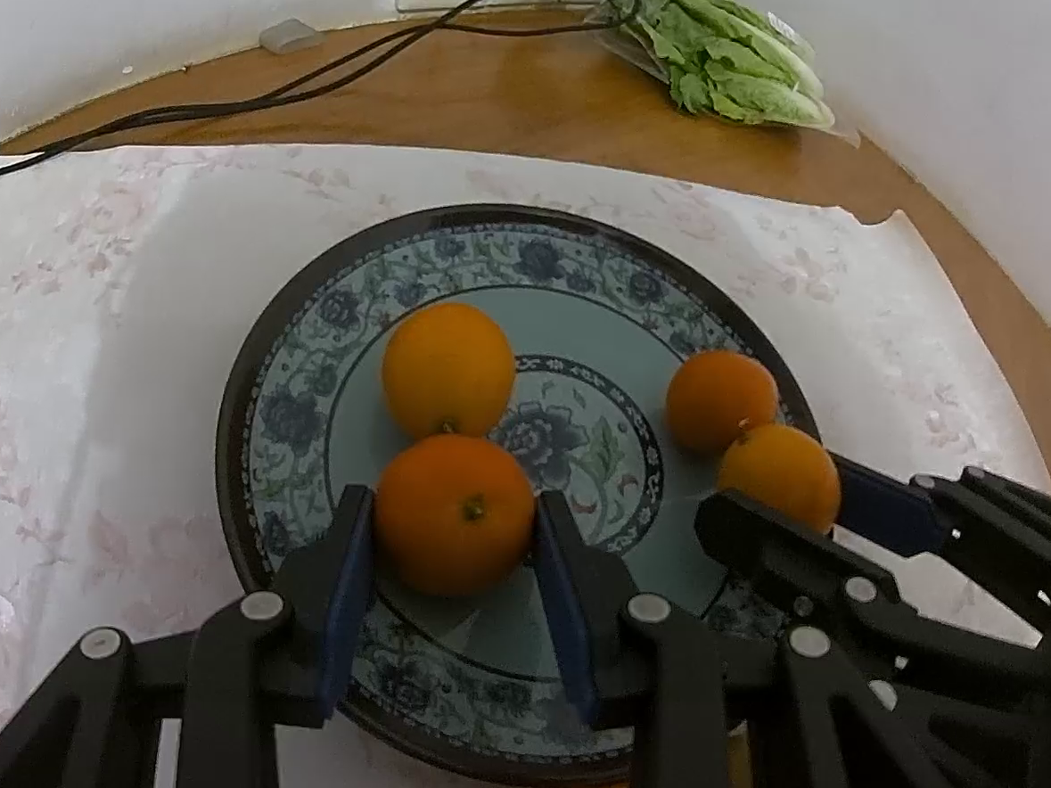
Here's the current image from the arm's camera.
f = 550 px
**Question:** Using the large orange at [454, 508] as the origin, is the blue floral plate at [454, 681] up or down along the image's vertical axis?
**Answer:** down

**Question:** width of the large orange at [454, 508] less than 3 in? (yes/no)
**Answer:** yes

